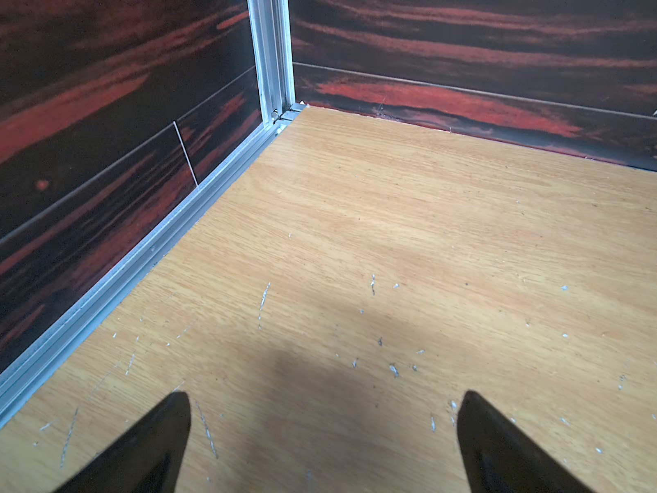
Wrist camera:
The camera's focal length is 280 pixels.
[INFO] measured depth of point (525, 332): 19.8 cm
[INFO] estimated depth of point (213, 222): 26.1 cm
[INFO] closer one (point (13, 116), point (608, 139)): point (13, 116)
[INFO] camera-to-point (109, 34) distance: 22.1 cm
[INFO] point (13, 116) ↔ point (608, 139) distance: 56.9 cm
